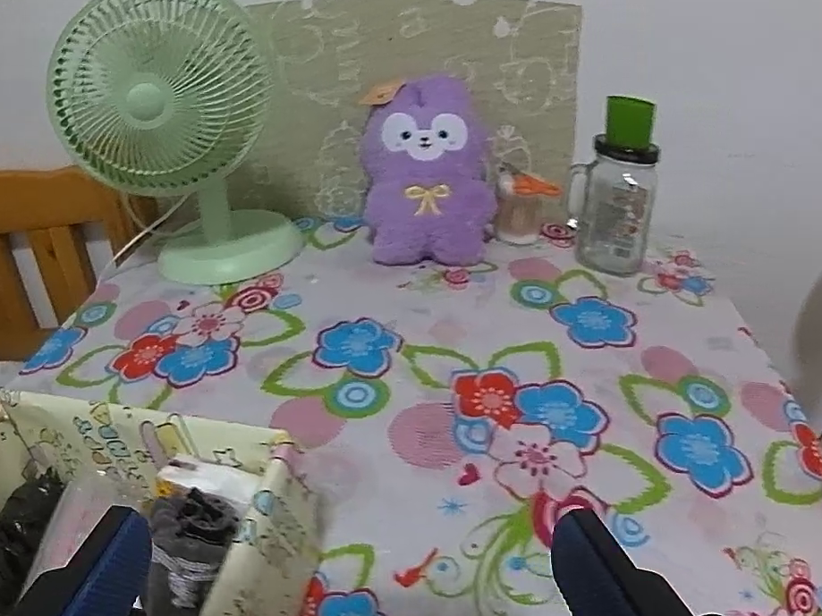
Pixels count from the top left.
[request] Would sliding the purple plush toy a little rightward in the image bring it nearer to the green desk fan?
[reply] No.
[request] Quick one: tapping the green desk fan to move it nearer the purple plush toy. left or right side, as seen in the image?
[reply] Left.
